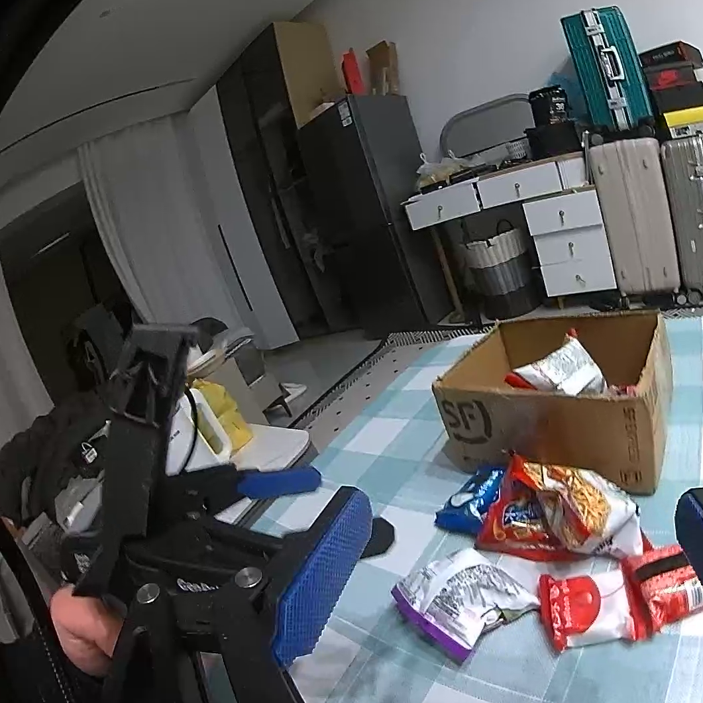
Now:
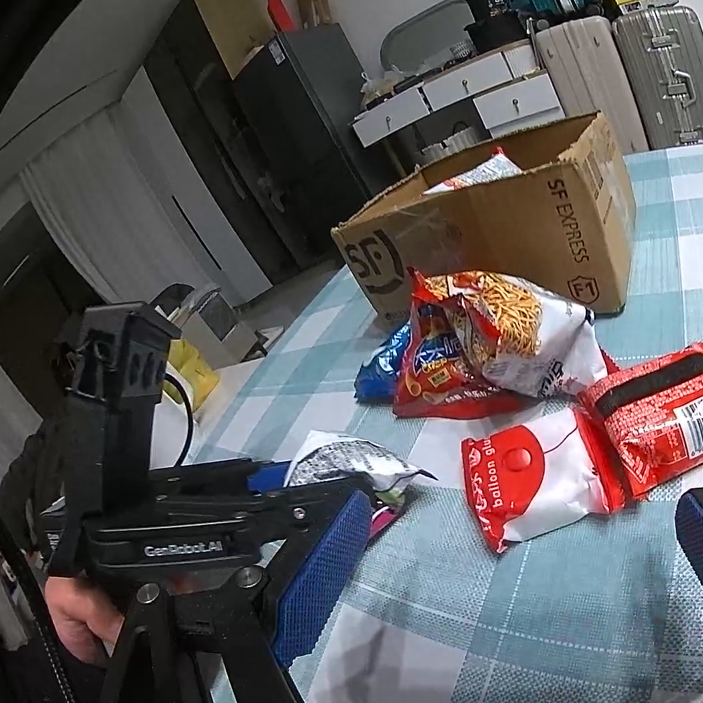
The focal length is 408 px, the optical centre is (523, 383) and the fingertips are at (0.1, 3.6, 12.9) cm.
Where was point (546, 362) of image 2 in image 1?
[604, 538]
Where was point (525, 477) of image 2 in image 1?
[587, 610]
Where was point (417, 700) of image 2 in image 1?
out of view
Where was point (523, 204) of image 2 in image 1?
[602, 418]
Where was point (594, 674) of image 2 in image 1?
out of view
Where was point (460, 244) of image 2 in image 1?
[545, 431]
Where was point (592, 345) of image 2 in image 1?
[636, 529]
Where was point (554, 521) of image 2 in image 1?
[599, 638]
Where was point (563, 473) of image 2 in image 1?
[611, 611]
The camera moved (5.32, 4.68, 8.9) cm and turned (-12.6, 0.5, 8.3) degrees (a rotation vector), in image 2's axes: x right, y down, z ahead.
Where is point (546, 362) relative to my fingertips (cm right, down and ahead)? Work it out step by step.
In image 1: (604, 538)
Lens distortion: too large to triangulate
Estimated depth ~ 18.7 cm
Right of the camera = (x - centre x) * depth / focal length = (546 - 523) * 18.7 / 408 = 1.1 cm
Down from the camera = (y - centre y) * depth / focal length = (362 - 383) * 18.7 / 408 = -1.0 cm
Offset = (right, down, depth) - fingertips = (1.1, -1.0, 18.7) - (0.1, 3.6, 12.9) = (1.0, -4.6, 5.8) cm
Between the fingers? no
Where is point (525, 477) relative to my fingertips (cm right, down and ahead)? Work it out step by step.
In image 1: (587, 610)
Lens distortion: too large to triangulate
Estimated depth ~ 15.8 cm
Right of the camera = (x - centre x) * depth / focal length = (525 - 523) * 15.8 / 408 = 0.1 cm
Down from the camera = (y - centre y) * depth / focal length = (477 - 383) * 15.8 / 408 = 3.6 cm
Offset = (right, down, depth) - fingertips = (0.1, 3.6, 15.8) - (0.1, 3.6, 12.9) = (0.0, 0.0, 2.9) cm
Between the fingers? no
